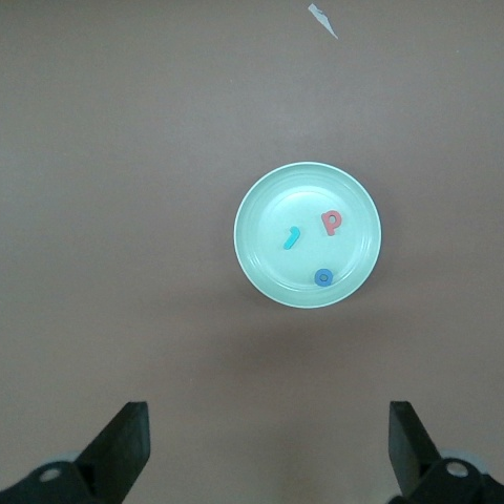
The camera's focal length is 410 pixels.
what correction lines the end effector up with the round pale mint-green shallow plate at pixel column 291, row 198? horizontal and vertical
0.3 centimetres right, then 10.6 centimetres up
In the direction the gripper is pointing, how far off is the round pale mint-green shallow plate at pixel column 291, row 198?
40.5 centimetres
